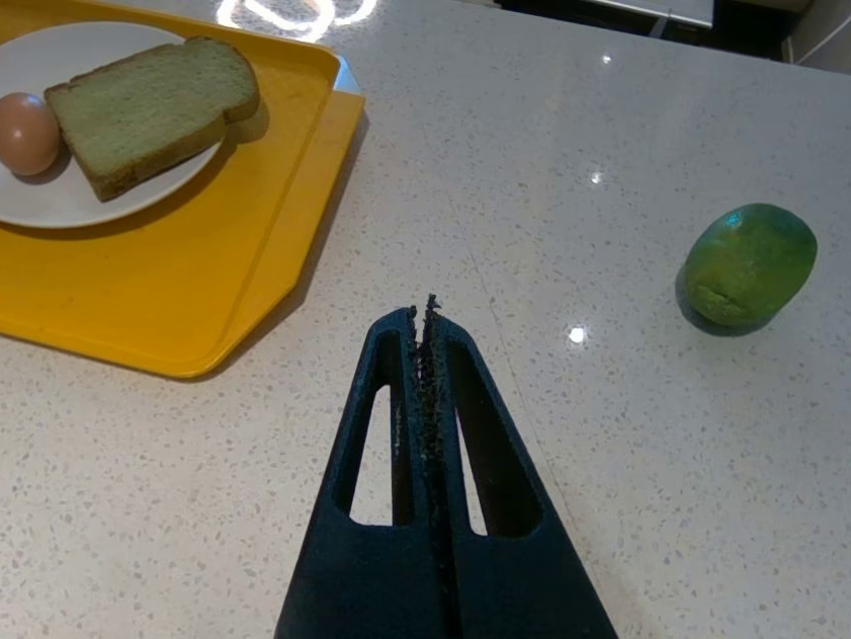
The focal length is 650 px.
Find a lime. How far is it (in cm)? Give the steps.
Pixel: (749, 264)
Edge pixels: (708, 228), (787, 300)
Size in pixels = sqrt((787 - 708)**2 + (300 - 228)**2) = 107 px
True size ~ 5.6 cm
Distance from the camera = focal length * true size / size in pixels = 650 * 5.6 / 107 = 34.0 cm
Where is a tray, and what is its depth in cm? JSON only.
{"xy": [142, 292], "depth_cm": 38.1}
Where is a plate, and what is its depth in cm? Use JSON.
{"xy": [48, 201], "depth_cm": 40.3}
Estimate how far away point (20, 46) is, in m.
0.463
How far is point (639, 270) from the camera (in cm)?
40.2
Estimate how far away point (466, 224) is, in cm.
41.6
